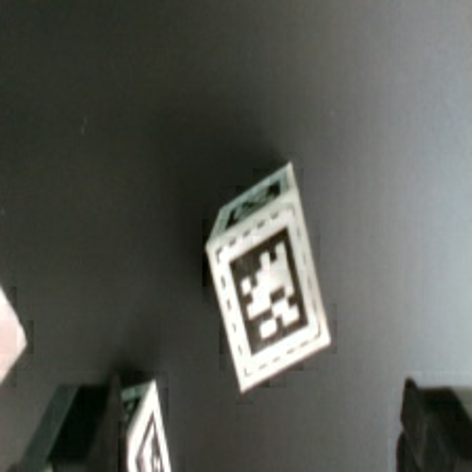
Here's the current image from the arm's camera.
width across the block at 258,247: 3 cm.
